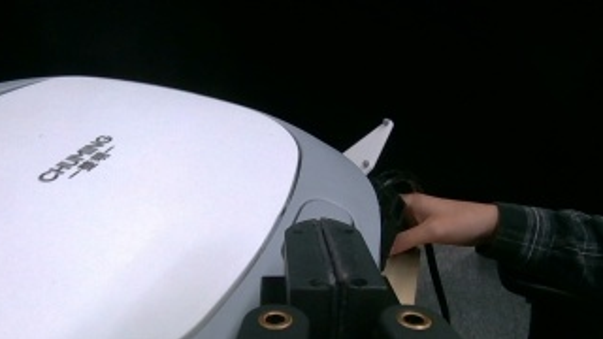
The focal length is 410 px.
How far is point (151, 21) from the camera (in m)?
0.615
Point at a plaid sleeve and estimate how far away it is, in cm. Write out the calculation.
Pixel: (594, 255)
Edge pixels: (578, 292), (588, 215)
Span in pixels = sqrt((588 - 578)^2 + (292 - 215)^2) = 78 px
Actual span ≈ 8.0 cm
Distance from the camera = focal length * actual span / span in pixels = 410 * 8.0 / 78 = 42.1 cm
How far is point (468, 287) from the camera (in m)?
1.383
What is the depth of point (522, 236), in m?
0.418
